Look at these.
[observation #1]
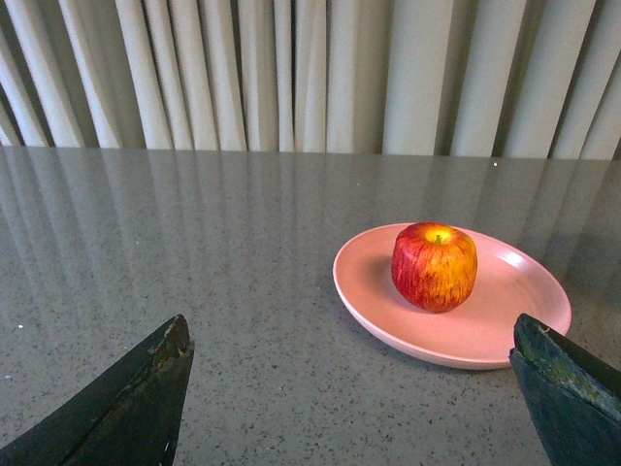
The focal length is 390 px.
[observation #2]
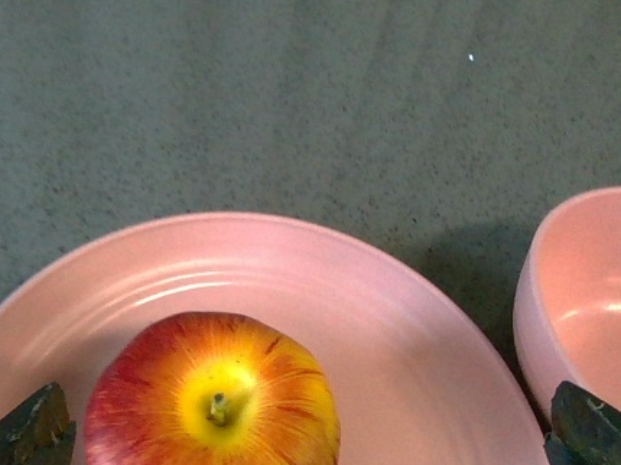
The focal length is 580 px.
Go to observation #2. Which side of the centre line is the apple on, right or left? Left
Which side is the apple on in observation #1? Right
